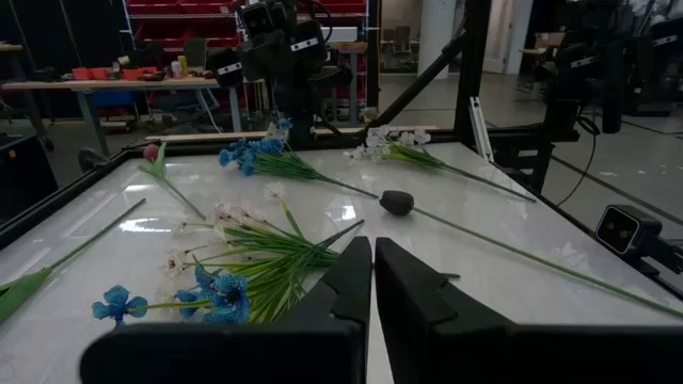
In the camera view, which side of the leaf at (19,289), left or right, faces away from the gripper?
[A] left
[B] right
Answer: A
From the wrist camera's view, if the gripper slides right, is it moving toward or away from the thin green stem at (615,289)?
[A] toward
[B] away from
Answer: A
Is the pixel column number of the thin green stem at (615,289) lower than that of the image's centre column?
[A] yes
[B] no
Answer: B
Which side edge of the image is the blackish bud at (397,201) not nearer to than the leaf at (19,289), left or right?
[A] left
[B] right
Answer: A
